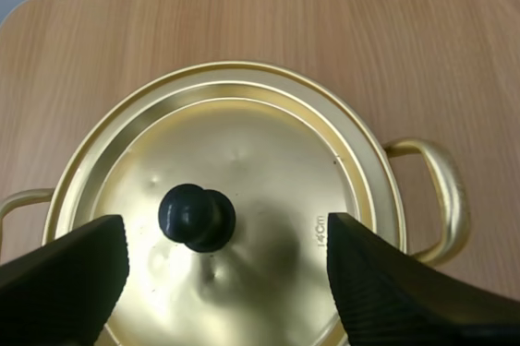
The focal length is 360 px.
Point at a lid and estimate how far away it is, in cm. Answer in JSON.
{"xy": [253, 133], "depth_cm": 17.7}
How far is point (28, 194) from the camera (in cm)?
18.4
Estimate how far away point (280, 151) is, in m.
0.170
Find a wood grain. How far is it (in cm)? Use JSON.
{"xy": [428, 29], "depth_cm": 25.0}
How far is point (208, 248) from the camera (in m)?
0.153
